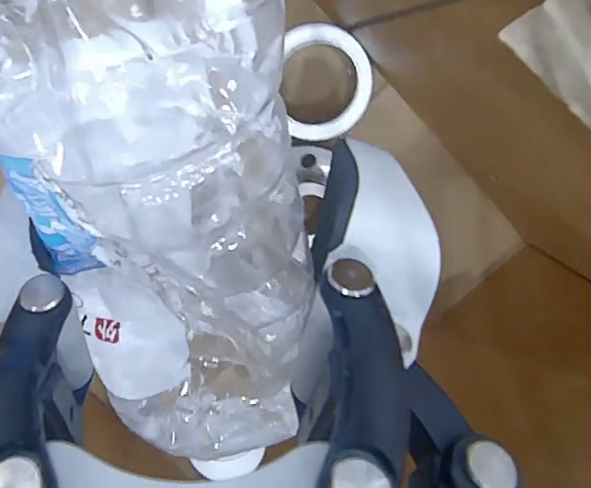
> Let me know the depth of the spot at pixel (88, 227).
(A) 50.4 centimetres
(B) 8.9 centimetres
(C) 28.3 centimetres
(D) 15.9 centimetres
B
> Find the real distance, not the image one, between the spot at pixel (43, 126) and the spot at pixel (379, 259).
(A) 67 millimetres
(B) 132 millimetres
A
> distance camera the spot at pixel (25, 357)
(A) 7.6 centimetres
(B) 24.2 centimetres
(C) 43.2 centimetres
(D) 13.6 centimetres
A
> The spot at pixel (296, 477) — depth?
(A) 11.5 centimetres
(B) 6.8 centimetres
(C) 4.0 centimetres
B
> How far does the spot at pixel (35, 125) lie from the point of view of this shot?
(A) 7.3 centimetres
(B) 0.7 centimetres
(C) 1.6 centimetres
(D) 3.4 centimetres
A
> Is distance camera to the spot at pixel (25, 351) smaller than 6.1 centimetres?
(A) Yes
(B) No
B
